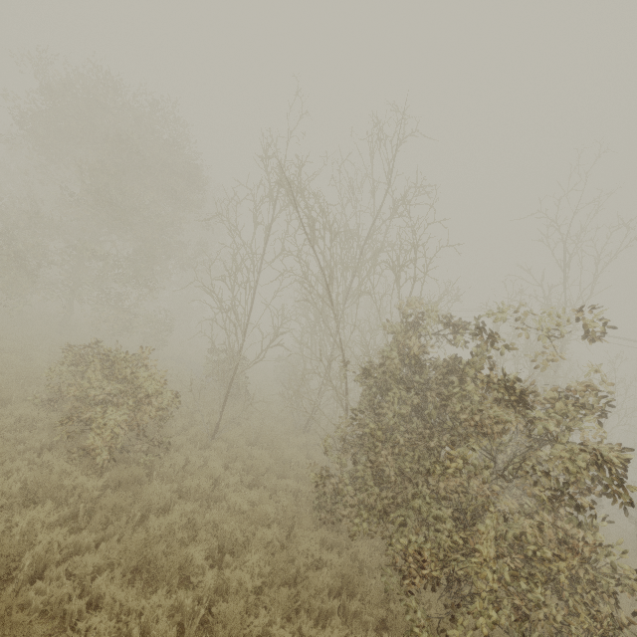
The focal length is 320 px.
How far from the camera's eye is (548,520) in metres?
5.71

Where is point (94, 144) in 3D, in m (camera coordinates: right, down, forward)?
(-11.79, -9.13, 16.73)

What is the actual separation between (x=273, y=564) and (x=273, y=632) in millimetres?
1302

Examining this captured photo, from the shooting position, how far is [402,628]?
564cm

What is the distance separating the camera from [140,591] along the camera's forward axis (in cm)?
513

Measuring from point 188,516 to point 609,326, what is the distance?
8.47 m

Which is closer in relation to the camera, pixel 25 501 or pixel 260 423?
pixel 25 501

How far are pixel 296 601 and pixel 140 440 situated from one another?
18.1 feet

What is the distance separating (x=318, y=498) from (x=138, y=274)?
14.8 meters

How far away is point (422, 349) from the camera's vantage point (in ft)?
23.9

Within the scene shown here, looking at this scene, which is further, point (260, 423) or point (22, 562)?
point (260, 423)

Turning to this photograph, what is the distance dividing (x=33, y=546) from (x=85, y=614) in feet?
4.85

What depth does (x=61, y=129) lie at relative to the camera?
59.3ft

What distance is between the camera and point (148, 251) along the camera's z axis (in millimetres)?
17031

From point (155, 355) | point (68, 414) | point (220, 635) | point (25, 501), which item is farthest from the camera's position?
point (155, 355)

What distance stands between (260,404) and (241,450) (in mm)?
6542

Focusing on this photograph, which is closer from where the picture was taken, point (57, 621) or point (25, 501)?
point (57, 621)

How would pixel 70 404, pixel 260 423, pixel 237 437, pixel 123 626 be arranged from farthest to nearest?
pixel 260 423, pixel 237 437, pixel 70 404, pixel 123 626

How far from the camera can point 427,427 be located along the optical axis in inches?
254

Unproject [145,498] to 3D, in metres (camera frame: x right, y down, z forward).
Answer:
(-3.71, 3.86, 6.85)

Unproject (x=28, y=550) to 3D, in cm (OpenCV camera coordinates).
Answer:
(-442, 354, 486)

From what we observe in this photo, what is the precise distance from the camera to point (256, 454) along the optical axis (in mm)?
10359

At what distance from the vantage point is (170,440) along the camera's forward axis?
9438mm
